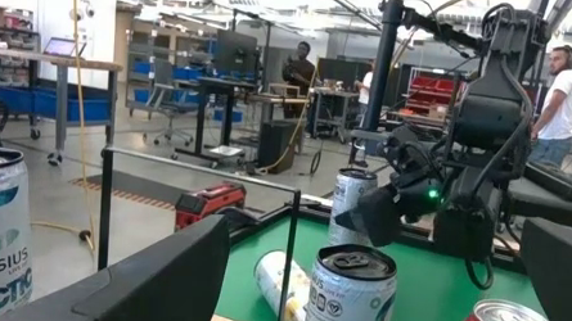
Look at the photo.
Question: Would you say the point at (27, 130) or the point at (75, 188) is farther from the camera?
Answer: The point at (27, 130)

Question: Check whether the distance from the camera to the point at (332, 116) exceeds 8 ft. Answer yes or no.
Answer: Yes

Question: If you measured straight from the point at (251, 297) to the point at (27, 130) with a ruler, what would you get, in feet?
Answer: 16.5 ft

Question: Can you tell me which is farther away, the point at (174, 22) or the point at (251, 297)?
Answer: The point at (174, 22)

Question: From this vantage point, how far off is the point at (40, 238), in feet?
Answer: 8.8 ft

